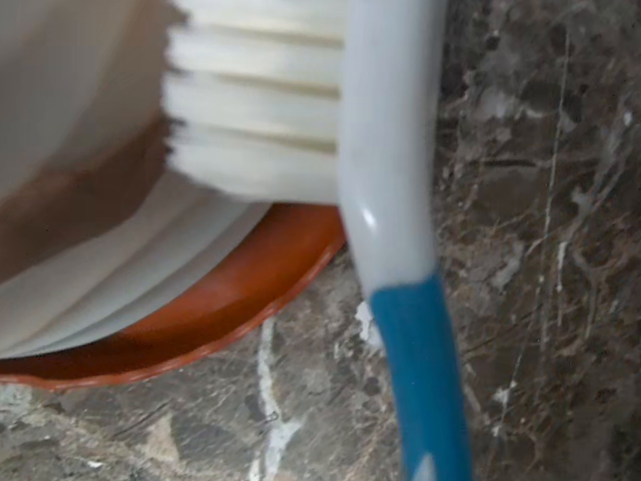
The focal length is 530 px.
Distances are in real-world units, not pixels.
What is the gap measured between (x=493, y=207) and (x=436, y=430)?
10.9cm

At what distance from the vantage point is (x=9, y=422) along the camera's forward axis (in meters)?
0.200

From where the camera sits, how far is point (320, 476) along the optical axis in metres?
0.169

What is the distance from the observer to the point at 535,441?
15.1cm

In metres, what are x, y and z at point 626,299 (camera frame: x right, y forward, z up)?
(0.096, 0.149, -0.017)

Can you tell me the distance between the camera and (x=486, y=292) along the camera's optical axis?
161mm

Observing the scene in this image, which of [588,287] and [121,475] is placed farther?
[121,475]

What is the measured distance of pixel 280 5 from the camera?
76mm

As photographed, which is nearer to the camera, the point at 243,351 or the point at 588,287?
the point at 588,287

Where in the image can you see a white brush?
(394, 65)

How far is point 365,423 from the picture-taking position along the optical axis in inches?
6.57

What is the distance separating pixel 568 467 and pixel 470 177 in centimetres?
9.2

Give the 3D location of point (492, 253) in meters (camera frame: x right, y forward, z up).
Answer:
(0.055, 0.162, -0.004)

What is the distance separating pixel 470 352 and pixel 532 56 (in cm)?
9.1

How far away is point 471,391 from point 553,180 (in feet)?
0.224

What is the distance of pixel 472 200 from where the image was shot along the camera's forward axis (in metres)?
0.166

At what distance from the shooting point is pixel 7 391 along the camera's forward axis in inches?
7.92

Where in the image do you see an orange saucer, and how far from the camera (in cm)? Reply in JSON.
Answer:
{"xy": [200, 327], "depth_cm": 16.6}

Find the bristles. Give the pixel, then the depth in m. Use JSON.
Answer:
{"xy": [265, 23], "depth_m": 0.077}
